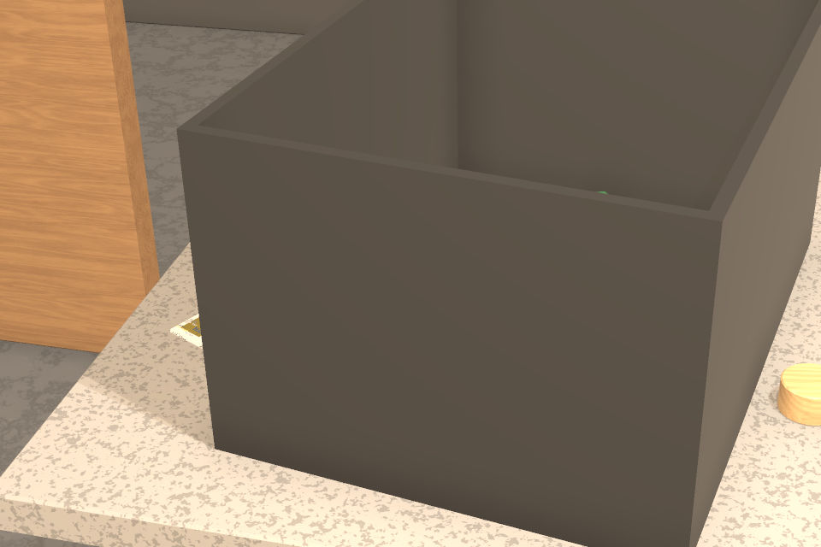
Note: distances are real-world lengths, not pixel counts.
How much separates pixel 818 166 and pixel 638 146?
0.457 feet

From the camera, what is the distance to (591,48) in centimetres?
106.5

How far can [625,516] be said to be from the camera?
762mm

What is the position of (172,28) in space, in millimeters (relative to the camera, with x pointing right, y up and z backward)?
(-591, 608, -3433)

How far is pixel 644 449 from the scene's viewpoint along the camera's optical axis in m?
0.73

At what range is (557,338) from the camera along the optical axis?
723mm

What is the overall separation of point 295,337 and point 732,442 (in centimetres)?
27.7

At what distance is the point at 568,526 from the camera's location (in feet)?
2.57

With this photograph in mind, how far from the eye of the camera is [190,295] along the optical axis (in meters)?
1.03

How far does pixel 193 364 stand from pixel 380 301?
240 millimetres

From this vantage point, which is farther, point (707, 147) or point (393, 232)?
point (707, 147)

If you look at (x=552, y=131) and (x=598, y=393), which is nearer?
(x=598, y=393)

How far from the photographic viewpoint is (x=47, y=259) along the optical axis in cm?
210.8

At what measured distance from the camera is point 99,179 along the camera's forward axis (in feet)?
6.59

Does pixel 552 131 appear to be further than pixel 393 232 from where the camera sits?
Yes

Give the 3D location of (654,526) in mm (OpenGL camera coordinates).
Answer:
(134, -139, -757)

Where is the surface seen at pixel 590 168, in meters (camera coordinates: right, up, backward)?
(0.145, 0.084, -1.115)

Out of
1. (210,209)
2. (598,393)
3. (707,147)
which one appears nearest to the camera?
(598,393)

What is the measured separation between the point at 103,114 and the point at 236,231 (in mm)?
1237

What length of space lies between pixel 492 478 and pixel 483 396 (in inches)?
2.21

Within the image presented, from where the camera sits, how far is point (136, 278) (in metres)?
2.08

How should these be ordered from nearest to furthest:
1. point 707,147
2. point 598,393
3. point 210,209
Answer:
point 598,393
point 210,209
point 707,147

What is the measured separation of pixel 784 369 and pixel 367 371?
1.020 feet
